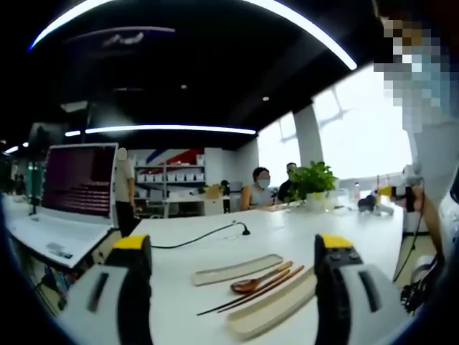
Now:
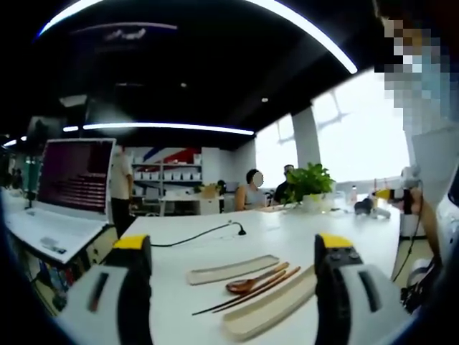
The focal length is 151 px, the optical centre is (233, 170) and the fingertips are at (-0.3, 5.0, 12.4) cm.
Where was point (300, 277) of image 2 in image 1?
[304, 275]
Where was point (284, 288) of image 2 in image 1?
[288, 287]
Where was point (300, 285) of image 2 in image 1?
[304, 284]
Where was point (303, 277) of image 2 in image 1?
[308, 275]
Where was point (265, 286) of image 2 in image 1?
[270, 285]
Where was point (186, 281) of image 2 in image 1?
[191, 282]
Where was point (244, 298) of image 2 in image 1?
[249, 298]
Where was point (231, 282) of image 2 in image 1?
[235, 282]
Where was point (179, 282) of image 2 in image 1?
[184, 283]
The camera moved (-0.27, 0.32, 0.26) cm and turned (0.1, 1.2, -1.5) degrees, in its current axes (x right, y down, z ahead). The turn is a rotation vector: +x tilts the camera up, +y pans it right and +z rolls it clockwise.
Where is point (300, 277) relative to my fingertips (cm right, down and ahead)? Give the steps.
In image 1: (304, 275)
Lens distortion: too large to triangulate
Estimated depth ~ 23.4 cm
Right of the camera ~ 13.9 cm
Down from the camera ~ 22.2 cm
Offset = (right, down, depth) - fingertips = (13.9, 22.2, 23.4) - (-0.3, 5.0, 12.4) = (14.2, 17.2, 11.0) cm
Would closing now pinch that exact spot? no
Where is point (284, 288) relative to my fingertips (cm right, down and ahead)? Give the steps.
In image 1: (288, 287)
Lens distortion: too large to triangulate
Estimated depth ~ 21.0 cm
Right of the camera ~ 9.7 cm
Down from the camera ~ 22.5 cm
Offset = (right, down, depth) - fingertips = (9.7, 22.5, 21.0) - (-0.3, 5.0, 12.4) = (10.0, 17.5, 8.6) cm
Would closing now pinch that exact spot? no
